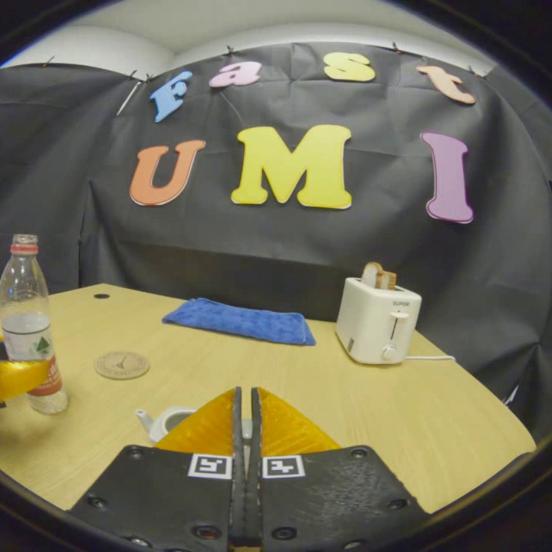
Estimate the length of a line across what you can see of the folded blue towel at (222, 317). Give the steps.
Real size ≈ 35.2 cm
Edge pixels: (175, 310), (310, 331)
Size in pixels = √((310 - 175)² + (331 - 310)²) = 137 px
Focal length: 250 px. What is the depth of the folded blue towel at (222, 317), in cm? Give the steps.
Distance from the camera = focal length · real size / size in pixels = 250 · 35.2 / 137 = 64.2 cm
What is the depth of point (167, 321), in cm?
61.3
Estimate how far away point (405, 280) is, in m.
0.607
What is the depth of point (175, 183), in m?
0.858
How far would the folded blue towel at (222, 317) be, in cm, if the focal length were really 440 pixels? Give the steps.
Distance from the camera = focal length · real size / size in pixels = 440 · 35.2 / 137 = 113.1 cm
